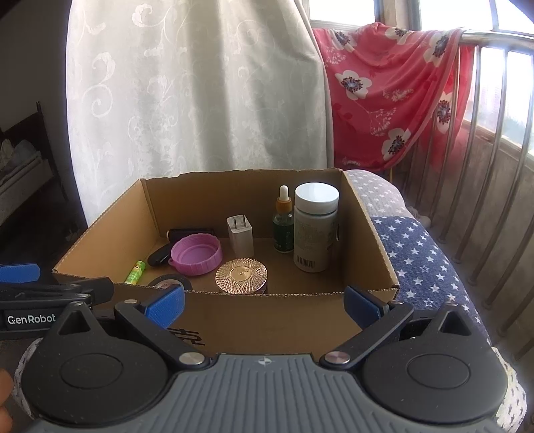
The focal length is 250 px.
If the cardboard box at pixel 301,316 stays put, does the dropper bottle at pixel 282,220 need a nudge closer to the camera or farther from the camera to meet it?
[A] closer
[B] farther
A
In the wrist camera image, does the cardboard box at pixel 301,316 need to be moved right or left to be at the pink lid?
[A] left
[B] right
A
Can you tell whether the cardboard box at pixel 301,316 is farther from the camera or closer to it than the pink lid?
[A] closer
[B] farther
A
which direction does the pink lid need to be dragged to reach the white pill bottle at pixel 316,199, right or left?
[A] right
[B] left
A
